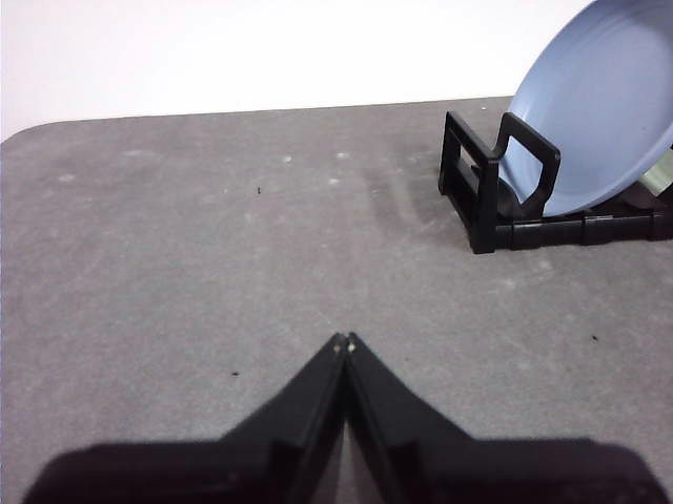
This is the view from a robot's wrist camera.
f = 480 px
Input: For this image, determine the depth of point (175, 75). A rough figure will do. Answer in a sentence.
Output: The range from the camera to point (175, 75) is 26 inches.
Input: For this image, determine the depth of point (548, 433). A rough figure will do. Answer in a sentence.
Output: The range from the camera to point (548, 433) is 9 inches.
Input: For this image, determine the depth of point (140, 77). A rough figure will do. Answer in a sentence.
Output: The range from the camera to point (140, 77) is 26 inches.
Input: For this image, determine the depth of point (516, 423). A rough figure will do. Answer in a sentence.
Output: The range from the camera to point (516, 423) is 10 inches.
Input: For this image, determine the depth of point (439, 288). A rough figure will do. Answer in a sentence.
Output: The range from the camera to point (439, 288) is 13 inches.
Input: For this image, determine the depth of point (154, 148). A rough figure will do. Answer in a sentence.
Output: The range from the camera to point (154, 148) is 23 inches.
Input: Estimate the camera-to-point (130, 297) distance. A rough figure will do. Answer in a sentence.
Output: From the lens, point (130, 297) is about 13 inches away.
